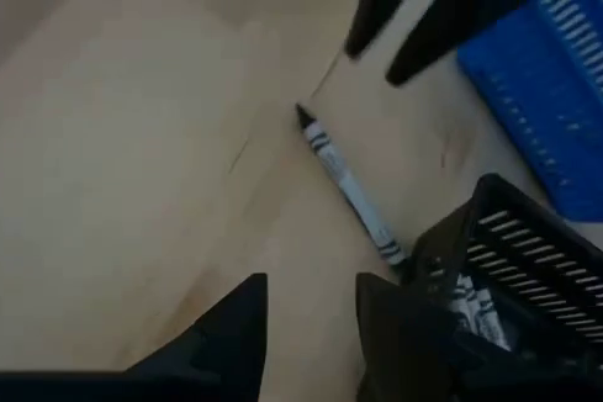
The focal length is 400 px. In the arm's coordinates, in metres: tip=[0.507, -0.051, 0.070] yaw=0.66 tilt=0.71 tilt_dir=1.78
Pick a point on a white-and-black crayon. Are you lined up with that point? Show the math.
White-and-black crayon: at (391, 250)
Where the gripper would land if lowered straight down: (253, 310)
Offset right in the picture ≈ 0.068 m
Offset up in the picture ≈ 0.030 m
Picture right, in the arm's axes = (cos(yaw), sin(yaw)) = (cos(0.66), sin(0.66)) = (0.790, 0.613)
Picture up, in the arm's axes = (-sin(yaw), cos(yaw)) = (-0.613, 0.790)
Move = offset right × picture right + offset up × picture up = 0.068 × (0.790, 0.613) + 0.030 × (-0.613, 0.790) = (0.035, 0.065) m
Target = tip + move = (0.507, -0.051) + (0.035, 0.065) = (0.542, 0.014) m
Length of the move = √(0.035² + 0.065²) = 0.074 m
Lined up (within 0.02 m)? 0.074 ≥ 0.02, so no
